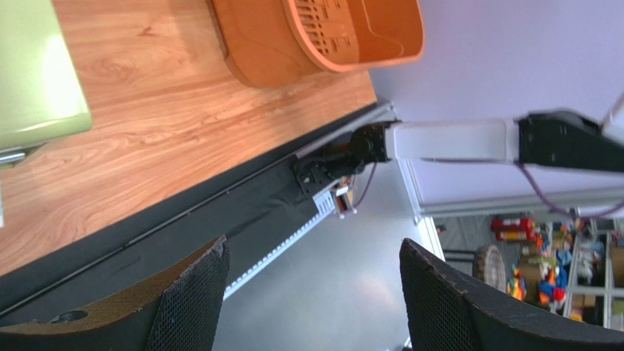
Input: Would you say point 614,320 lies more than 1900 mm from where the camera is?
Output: yes
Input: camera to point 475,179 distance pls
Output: 867 mm
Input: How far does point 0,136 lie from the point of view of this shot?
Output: 210 mm
